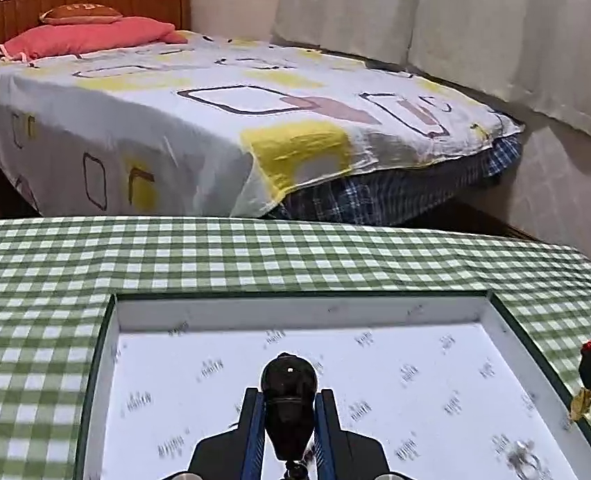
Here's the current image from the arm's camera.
How far does the point at (442, 240) lie from the point of view of this shot?
(1) 1232 mm (2) 568 mm (3) 262 mm
(2)
How far does the point at (501, 204) lie from the point of view of this shot?
(1) 546 mm (2) 3062 mm (3) 1723 mm (4) 969 mm
(3)
How far does the point at (267, 200) lie from the point of view of this shot?
(1) 1105 mm (2) 544 mm
(2)
How far does the point at (561, 215) lie from the point of view of this shot?
(1) 3614 mm (2) 1555 mm (3) 5509 mm (4) 2371 mm
(2)
How far does the point at (370, 180) lie from the point of view of this shot?
(1) 779 mm (2) 1161 mm (3) 1731 mm (4) 522 mm
(1)
